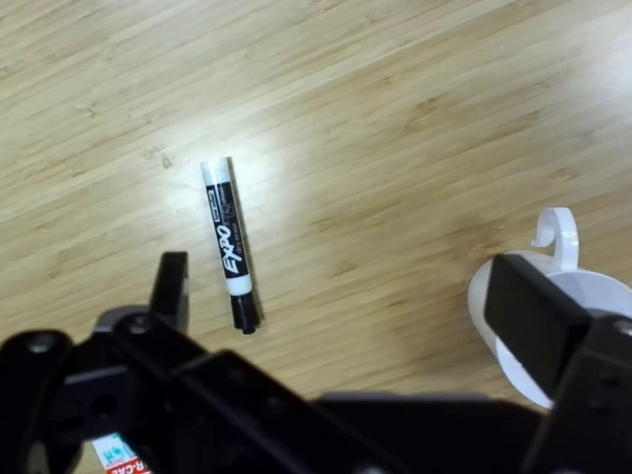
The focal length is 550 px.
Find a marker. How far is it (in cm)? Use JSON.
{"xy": [226, 216], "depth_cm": 36.6}
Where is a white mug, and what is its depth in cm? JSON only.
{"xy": [601, 294], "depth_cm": 26.5}
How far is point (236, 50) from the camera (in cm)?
37.3
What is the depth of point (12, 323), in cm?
42.1
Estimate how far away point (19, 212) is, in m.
0.413
